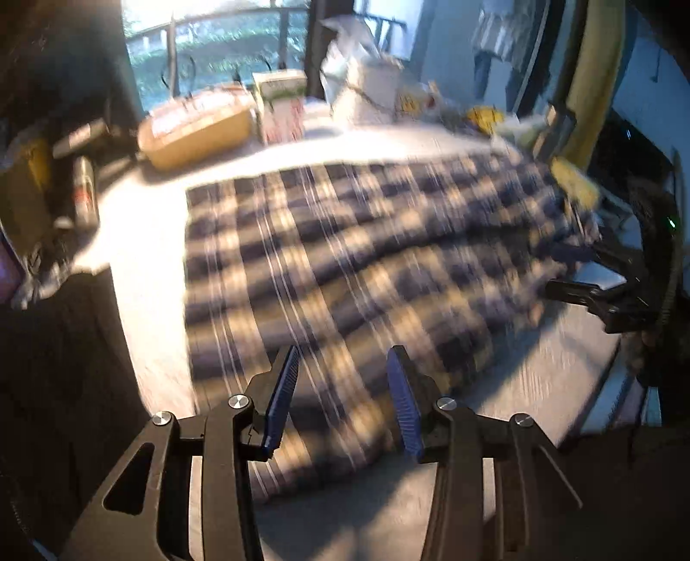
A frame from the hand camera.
### Where in the image do you see the white textured table, and how far from the camera (in cm)?
(142,276), 18.4 centimeters

### What's the distance from my viewpoint to the milk carton? Report lengths in cm.
28.9 centimeters

